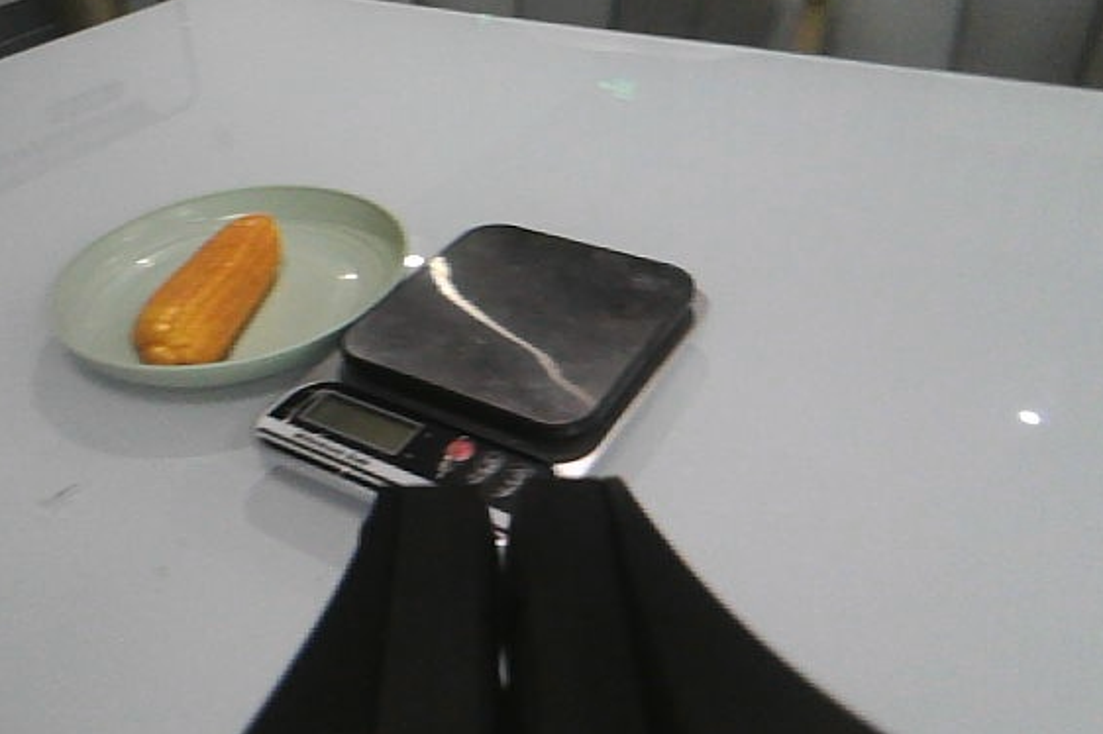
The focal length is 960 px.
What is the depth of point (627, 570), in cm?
9.1
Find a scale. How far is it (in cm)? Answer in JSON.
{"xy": [495, 373], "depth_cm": 43.0}
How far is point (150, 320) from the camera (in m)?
0.474
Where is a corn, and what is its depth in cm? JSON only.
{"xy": [203, 305], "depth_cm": 48.9}
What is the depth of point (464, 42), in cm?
96.0
